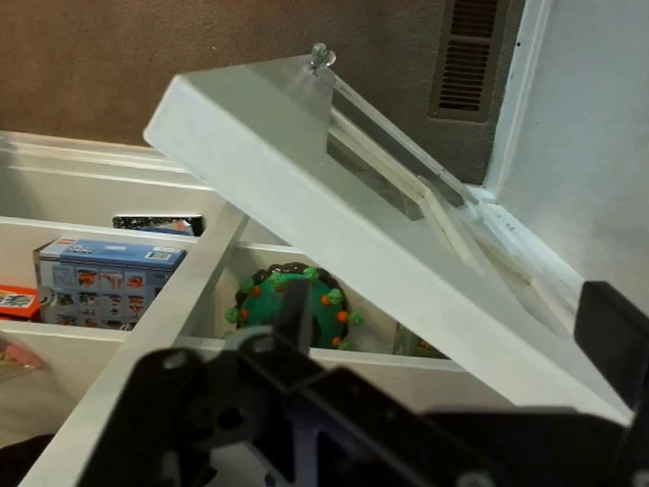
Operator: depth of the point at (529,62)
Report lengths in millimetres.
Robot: 1022 mm from the camera.
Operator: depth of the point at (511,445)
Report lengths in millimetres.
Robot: 86 mm from the camera.
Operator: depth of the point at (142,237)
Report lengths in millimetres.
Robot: 800 mm from the camera.
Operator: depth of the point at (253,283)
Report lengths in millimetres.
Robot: 768 mm from the camera.
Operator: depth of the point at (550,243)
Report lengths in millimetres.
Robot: 867 mm from the camera.
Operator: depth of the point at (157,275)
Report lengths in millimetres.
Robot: 746 mm from the camera.
